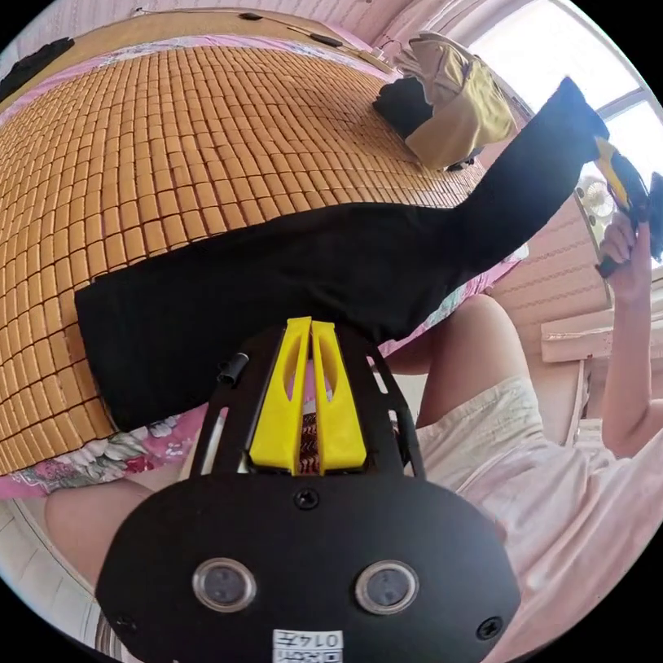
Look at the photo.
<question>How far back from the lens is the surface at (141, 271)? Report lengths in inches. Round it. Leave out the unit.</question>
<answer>7</answer>
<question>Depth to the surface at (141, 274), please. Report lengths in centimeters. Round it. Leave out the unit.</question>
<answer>18</answer>
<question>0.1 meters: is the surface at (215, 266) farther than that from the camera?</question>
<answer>Yes</answer>
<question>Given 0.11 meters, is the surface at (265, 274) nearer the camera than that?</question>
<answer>No</answer>
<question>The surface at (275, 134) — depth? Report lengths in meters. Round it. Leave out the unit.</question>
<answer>0.31</answer>
